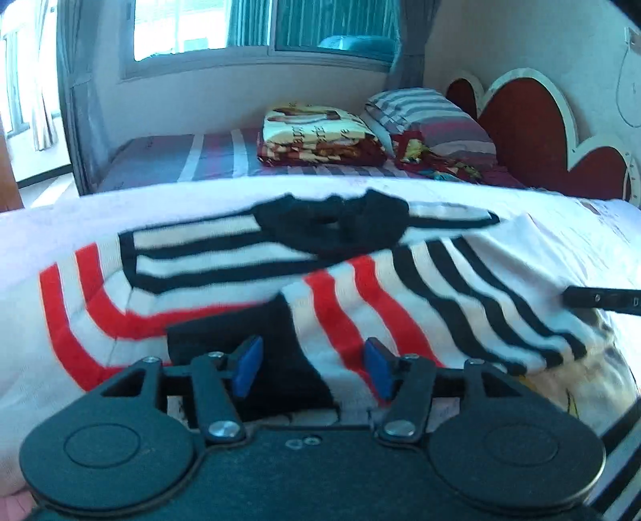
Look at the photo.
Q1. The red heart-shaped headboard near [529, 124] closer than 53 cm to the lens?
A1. No

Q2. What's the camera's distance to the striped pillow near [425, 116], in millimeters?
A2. Approximately 1150 mm

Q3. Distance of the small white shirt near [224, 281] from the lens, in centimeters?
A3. Approximately 20.1 cm

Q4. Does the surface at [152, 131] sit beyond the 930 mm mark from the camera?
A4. Yes

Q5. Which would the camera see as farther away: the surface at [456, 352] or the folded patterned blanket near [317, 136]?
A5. The folded patterned blanket near [317, 136]

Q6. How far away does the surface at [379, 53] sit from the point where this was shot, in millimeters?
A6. Approximately 1507 mm

